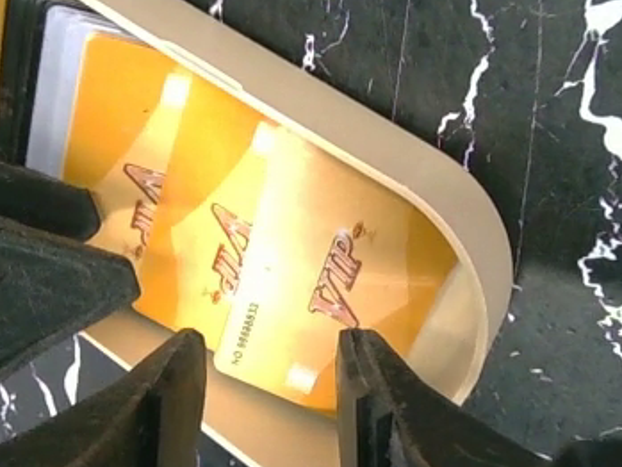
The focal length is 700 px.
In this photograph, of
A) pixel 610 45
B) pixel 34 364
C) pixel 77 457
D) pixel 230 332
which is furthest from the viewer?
pixel 34 364

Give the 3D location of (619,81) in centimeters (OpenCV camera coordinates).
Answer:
(7.4, -3.7, 17.0)

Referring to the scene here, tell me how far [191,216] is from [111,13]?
62 mm

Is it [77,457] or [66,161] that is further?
[66,161]

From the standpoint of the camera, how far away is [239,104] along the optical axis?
0.193 m

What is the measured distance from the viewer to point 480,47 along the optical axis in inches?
7.17

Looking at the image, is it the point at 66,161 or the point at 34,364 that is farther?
the point at 34,364

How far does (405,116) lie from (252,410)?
10.1 centimetres

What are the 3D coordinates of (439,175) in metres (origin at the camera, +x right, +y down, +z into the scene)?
(0.032, -0.014, 0.174)

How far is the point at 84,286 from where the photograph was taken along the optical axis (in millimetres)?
167

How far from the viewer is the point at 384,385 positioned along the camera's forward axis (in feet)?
0.341

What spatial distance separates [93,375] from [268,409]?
0.108 meters

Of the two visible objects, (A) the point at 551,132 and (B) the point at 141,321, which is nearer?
(A) the point at 551,132

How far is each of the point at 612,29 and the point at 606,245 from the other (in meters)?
0.054

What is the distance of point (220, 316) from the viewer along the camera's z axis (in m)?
0.220

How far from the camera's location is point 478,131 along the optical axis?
18.9cm

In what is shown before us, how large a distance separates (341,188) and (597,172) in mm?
66

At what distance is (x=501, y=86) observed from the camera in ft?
0.599

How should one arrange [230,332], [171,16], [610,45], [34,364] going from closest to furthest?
[610,45]
[171,16]
[230,332]
[34,364]

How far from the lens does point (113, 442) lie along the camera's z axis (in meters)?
0.082

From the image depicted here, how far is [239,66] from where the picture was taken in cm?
17.9

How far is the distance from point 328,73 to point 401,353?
3.30 inches

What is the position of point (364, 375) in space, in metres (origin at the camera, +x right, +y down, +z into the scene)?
(0.008, 0.023, 0.111)
